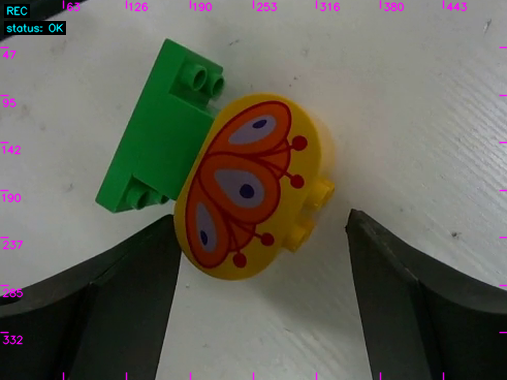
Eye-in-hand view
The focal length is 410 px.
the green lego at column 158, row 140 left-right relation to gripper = left
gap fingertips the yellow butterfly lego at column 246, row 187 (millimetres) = 25
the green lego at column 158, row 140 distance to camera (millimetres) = 138
